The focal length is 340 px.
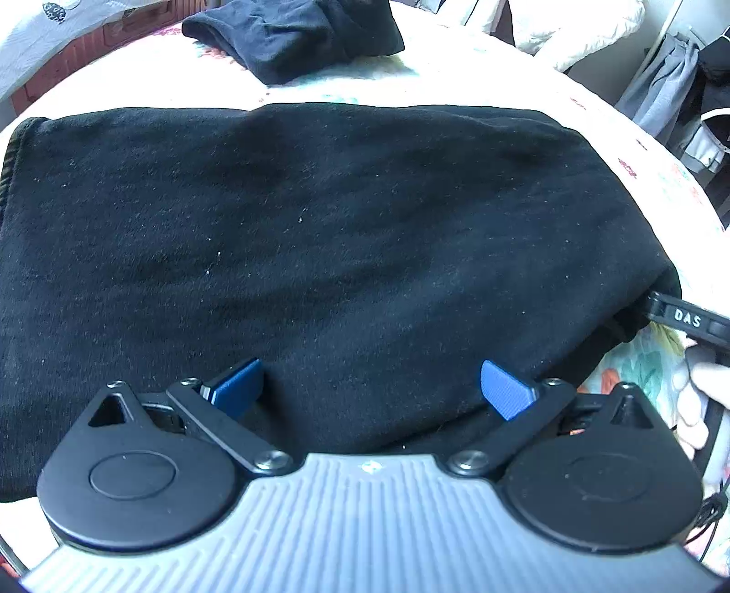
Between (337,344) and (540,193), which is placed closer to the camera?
(337,344)

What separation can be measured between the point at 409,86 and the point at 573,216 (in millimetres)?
256

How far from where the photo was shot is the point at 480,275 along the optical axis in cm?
17.8

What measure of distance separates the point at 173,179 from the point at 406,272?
5.29 inches

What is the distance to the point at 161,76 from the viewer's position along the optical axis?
0.924 ft

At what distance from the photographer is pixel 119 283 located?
0.133 meters

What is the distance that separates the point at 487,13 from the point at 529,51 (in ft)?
0.621

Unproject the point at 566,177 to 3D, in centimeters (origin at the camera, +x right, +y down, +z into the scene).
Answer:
(15.9, -8.9, 23.2)

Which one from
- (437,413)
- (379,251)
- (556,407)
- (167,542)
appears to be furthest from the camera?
(379,251)

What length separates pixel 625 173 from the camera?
16.65 inches

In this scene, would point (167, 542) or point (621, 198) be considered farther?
point (621, 198)

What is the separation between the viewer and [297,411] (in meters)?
0.136

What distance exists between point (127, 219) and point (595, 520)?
0.682ft

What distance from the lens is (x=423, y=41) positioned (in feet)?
1.598

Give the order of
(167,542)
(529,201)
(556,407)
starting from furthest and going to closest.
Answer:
(529,201)
(556,407)
(167,542)

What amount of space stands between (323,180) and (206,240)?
7.1cm

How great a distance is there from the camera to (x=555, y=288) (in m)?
0.181

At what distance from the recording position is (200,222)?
0.156 metres

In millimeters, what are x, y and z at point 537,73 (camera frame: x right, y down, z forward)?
(375, -477, 582)

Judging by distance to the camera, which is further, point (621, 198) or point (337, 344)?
point (621, 198)

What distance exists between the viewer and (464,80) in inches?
16.47

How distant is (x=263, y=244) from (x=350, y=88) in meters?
0.249

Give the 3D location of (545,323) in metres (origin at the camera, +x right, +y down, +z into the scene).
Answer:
(0.096, 0.019, 0.168)
